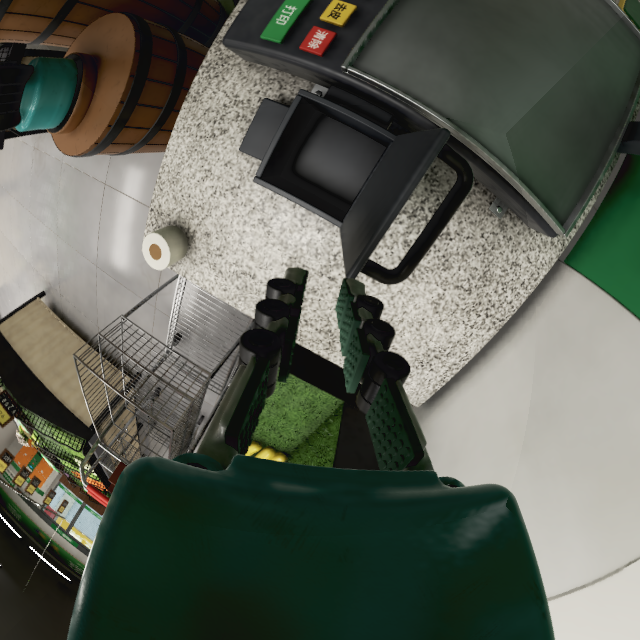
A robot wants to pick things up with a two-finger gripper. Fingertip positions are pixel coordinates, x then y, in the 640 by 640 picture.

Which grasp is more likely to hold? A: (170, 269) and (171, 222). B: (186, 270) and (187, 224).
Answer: A

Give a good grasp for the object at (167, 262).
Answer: [[158, 223], [177, 268]]

